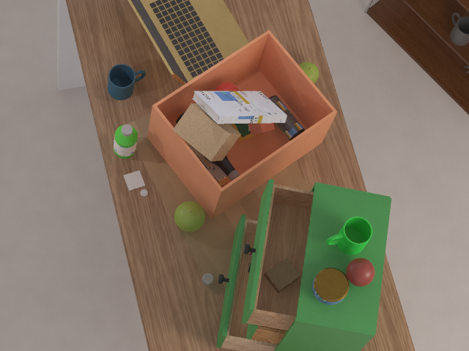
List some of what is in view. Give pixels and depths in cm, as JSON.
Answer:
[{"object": "mug", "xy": [122, 81], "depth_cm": 370.5}, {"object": "bottle", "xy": [125, 141], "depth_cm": 353.0}]

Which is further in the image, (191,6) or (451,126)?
(451,126)

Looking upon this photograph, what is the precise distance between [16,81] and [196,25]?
95.1 centimetres

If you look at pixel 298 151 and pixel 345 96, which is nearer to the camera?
pixel 298 151

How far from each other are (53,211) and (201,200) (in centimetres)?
91.4

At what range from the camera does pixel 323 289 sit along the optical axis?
3071mm

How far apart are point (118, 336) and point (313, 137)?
3.486ft

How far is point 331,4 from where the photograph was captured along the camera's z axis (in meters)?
4.753

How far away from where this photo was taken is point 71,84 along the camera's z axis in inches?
176.03

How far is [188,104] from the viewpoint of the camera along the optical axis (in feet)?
11.932

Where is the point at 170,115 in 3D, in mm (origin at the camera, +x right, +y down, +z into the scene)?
(-178, -166, 3609)

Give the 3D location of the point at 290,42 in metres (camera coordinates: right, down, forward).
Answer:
(0.165, -0.393, 3.825)

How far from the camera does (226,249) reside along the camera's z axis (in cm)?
356.9

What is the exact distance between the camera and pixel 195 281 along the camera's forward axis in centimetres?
352.6

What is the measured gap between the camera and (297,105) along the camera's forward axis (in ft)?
12.110

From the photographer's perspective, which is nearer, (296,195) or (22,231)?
(296,195)

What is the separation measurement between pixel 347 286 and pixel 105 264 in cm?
139.5

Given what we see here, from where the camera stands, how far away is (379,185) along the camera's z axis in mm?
4521
